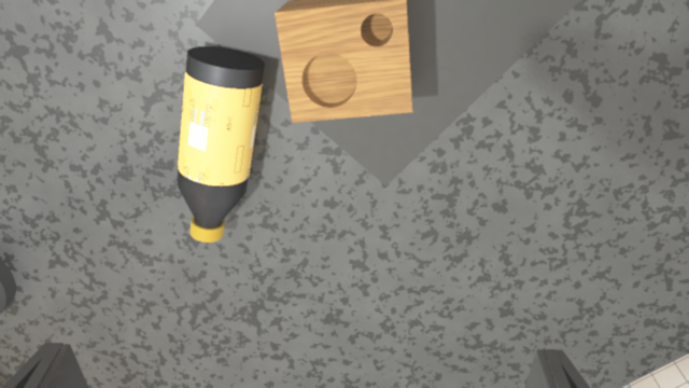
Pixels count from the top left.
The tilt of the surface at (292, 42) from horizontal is 0°.
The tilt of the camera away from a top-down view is 27°.
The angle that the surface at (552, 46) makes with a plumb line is 90°.
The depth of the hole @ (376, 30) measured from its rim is 0.8 inches.
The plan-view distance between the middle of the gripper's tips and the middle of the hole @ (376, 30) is 0.9 inches.
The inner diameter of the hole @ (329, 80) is 1.6 inches.
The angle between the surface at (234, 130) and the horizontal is 36°.
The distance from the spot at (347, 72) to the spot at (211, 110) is 4.2 inches.
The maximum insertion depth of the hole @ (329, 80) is 0.5 inches.
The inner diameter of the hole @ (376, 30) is 0.9 inches.
